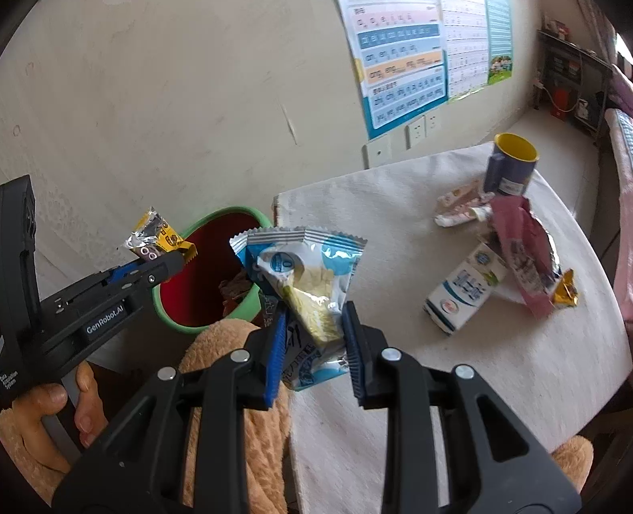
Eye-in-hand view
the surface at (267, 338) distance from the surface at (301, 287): 1.3 inches
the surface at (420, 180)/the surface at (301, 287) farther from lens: The surface at (420, 180)
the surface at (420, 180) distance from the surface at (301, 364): 14.9 inches
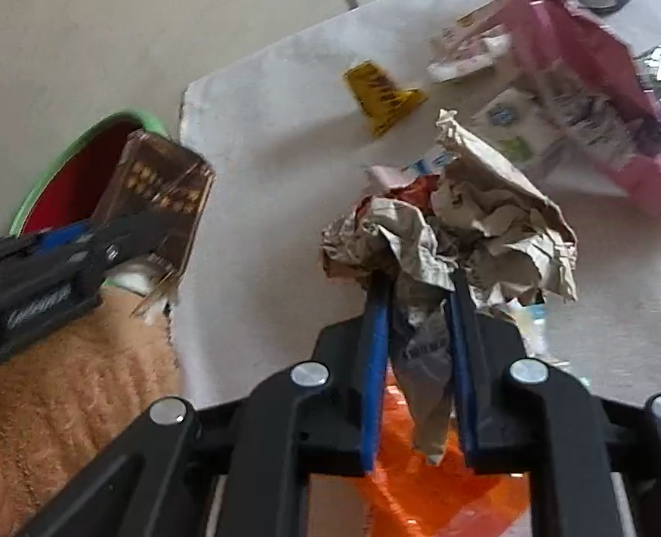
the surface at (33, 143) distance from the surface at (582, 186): 22.5 inches
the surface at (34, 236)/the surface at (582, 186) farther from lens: The surface at (582, 186)
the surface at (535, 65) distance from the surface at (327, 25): 10.7 inches
